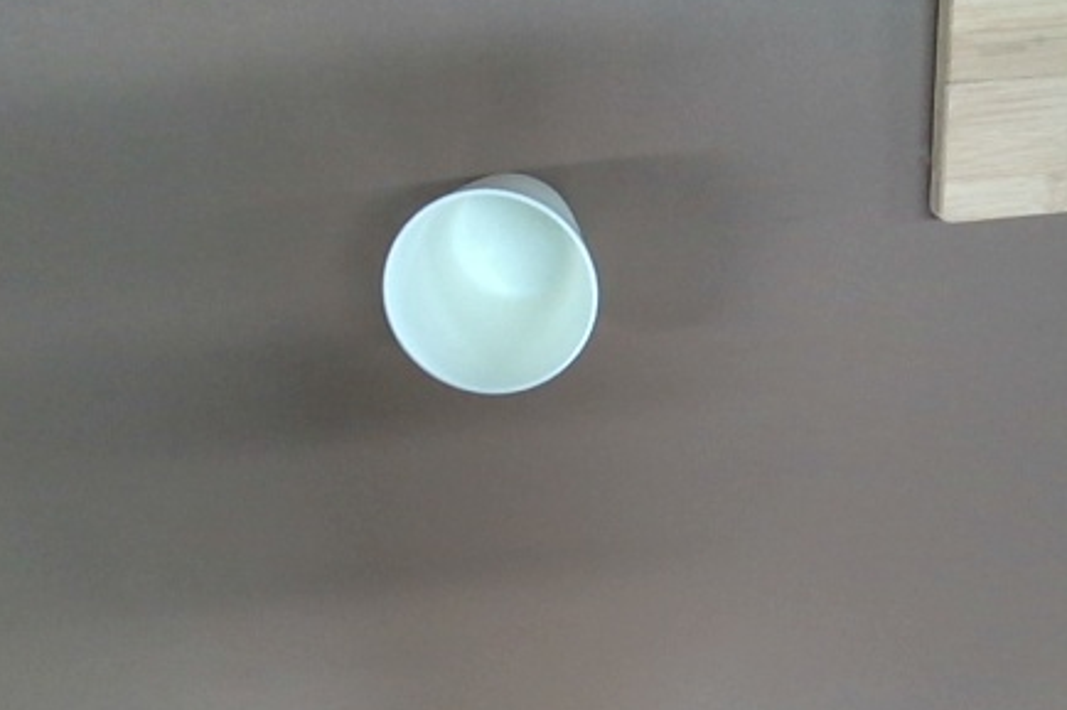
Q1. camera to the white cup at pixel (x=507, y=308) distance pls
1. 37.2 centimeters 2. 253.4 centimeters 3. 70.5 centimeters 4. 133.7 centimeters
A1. 1. 37.2 centimeters

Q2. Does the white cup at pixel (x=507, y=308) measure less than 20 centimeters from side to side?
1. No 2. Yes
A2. 2. Yes

